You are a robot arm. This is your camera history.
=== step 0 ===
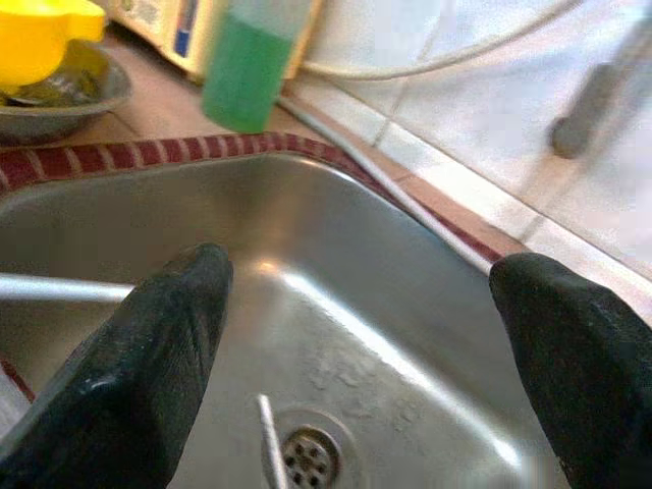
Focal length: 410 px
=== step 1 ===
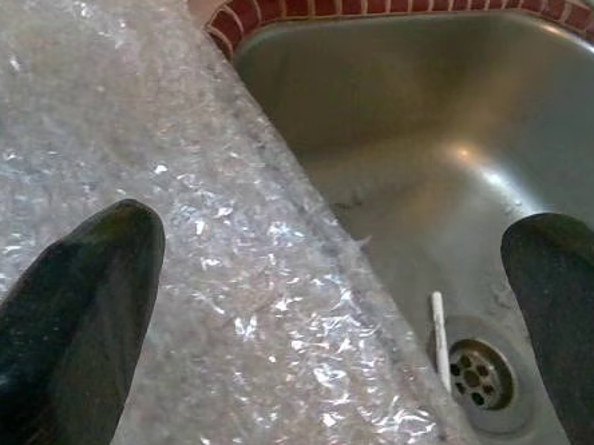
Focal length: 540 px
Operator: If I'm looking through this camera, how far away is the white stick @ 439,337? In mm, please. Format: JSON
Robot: {"value_mm": 372}
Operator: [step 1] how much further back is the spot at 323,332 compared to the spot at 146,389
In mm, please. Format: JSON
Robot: {"value_mm": 20}
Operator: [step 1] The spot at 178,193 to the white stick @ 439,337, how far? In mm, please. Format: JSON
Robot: {"value_mm": 272}
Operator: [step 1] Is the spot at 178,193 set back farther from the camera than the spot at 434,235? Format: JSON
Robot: {"value": false}
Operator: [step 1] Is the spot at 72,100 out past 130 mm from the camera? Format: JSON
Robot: {"value": true}
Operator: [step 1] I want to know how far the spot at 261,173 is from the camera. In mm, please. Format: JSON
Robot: {"value_mm": 165}
